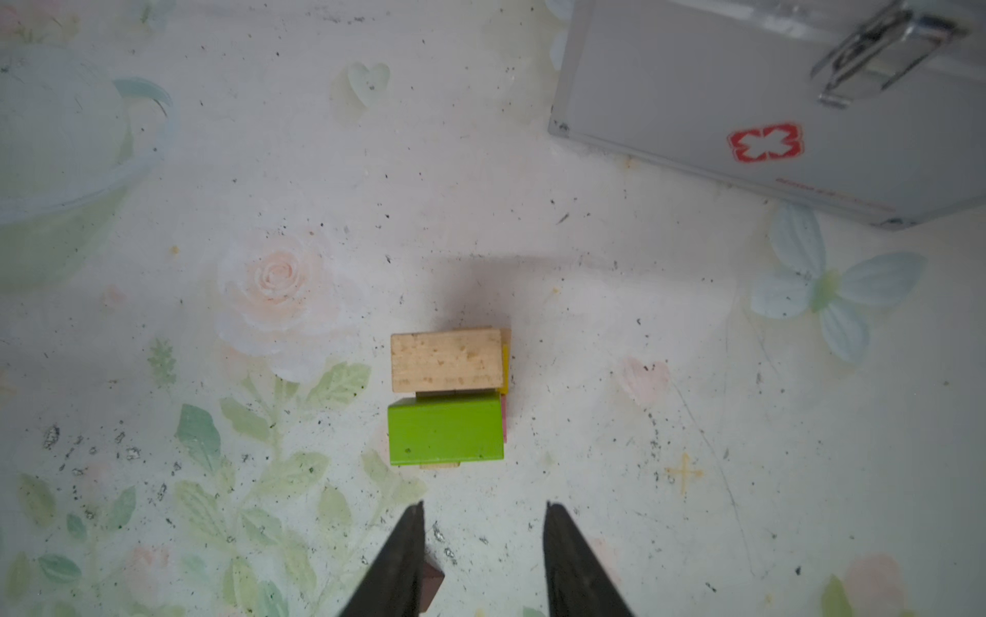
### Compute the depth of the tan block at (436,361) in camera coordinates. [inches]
7.1 in

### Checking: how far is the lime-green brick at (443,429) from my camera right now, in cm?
17.9 cm

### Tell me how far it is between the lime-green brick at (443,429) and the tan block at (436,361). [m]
0.033 m

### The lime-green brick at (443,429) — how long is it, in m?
0.059 m

